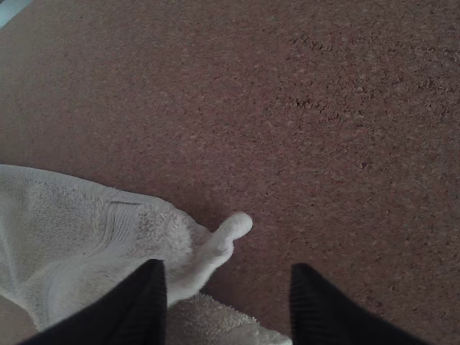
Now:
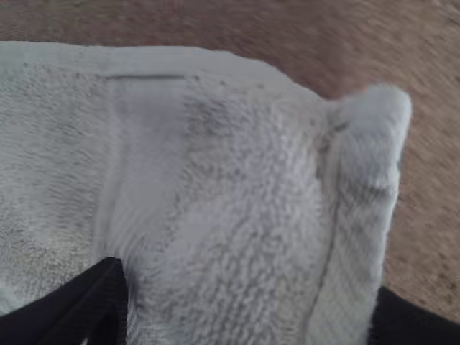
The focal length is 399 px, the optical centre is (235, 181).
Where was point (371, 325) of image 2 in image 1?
on the gripper
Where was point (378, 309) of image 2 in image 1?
on the gripper
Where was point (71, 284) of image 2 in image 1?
on the gripper
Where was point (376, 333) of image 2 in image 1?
on the gripper
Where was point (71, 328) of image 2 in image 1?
on the gripper
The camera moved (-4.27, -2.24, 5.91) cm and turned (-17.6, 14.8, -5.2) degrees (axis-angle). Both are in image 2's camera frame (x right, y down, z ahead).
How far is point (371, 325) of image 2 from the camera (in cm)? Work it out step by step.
In image 1: it moves with the camera, so can't triangulate
Depth ≈ 6.6 cm
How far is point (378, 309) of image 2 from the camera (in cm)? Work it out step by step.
In image 1: it moves with the camera, so can't triangulate
Depth ≈ 6.4 cm
